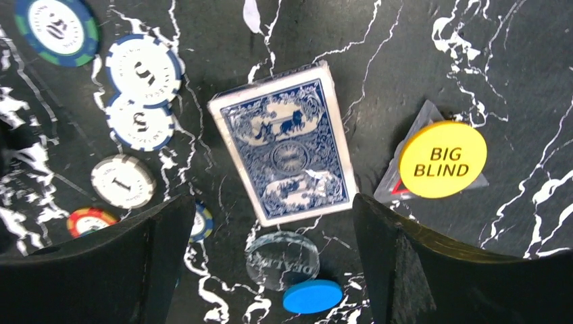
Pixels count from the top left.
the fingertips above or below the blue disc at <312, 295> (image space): above
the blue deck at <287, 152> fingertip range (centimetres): 3.1
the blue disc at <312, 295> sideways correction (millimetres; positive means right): 29
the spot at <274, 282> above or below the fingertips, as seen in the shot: below
